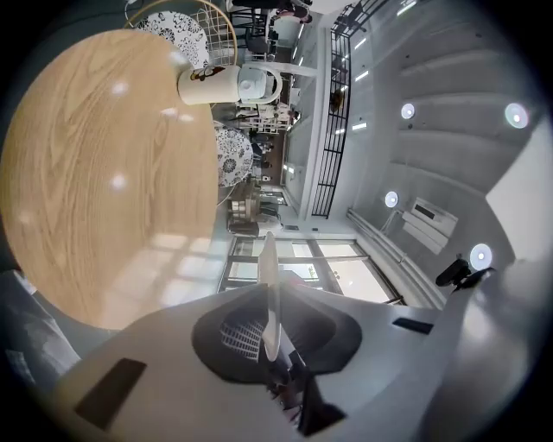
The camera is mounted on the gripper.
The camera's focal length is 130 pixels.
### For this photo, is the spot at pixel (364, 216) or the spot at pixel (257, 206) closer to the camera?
The spot at pixel (257, 206).

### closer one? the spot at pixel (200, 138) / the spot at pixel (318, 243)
The spot at pixel (200, 138).

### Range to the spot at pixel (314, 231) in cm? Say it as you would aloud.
Four hundred five centimetres.

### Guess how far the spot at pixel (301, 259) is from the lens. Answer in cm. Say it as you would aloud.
Three hundred twenty-eight centimetres.

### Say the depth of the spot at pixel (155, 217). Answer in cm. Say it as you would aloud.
Nineteen centimetres.

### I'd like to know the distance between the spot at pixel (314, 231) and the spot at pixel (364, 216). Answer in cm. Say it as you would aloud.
Two hundred forty-six centimetres.

